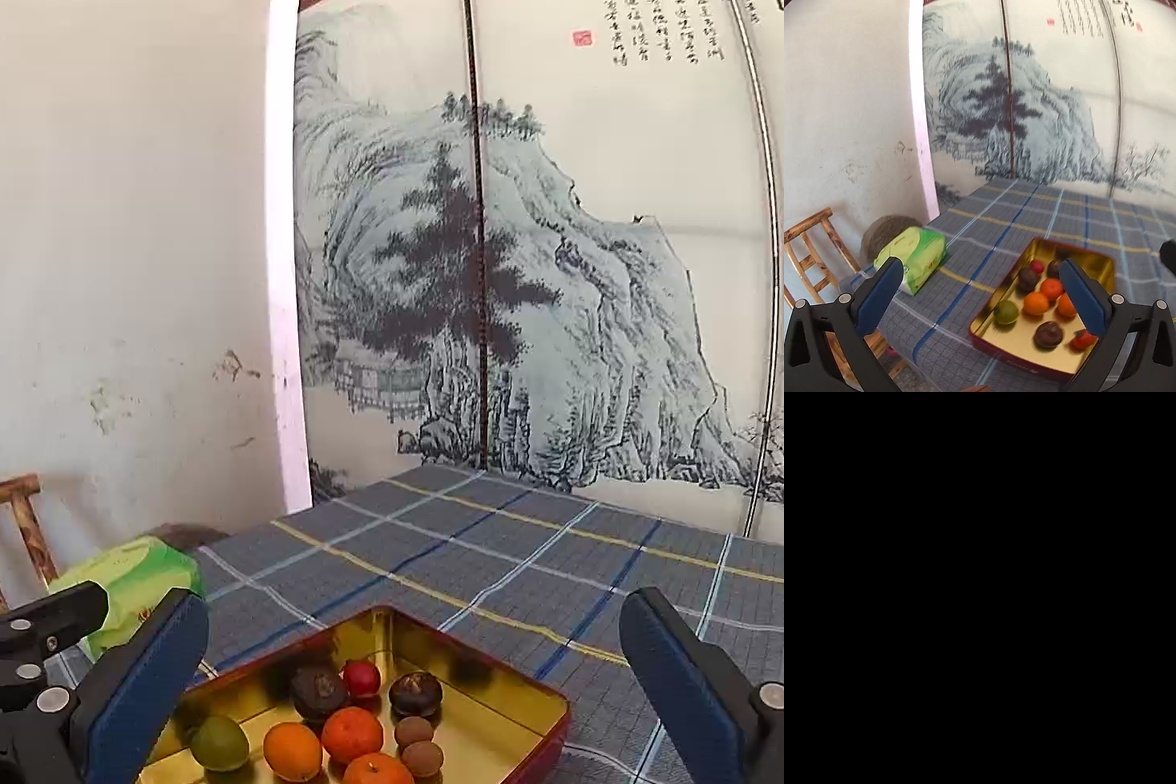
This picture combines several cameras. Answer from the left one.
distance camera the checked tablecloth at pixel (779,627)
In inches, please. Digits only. 12.6
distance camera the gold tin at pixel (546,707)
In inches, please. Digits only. 9.8
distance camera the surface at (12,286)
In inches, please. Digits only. 29.3
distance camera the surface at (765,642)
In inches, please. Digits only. 12.0
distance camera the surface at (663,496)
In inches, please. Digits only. 27.2
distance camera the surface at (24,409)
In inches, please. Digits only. 30.8
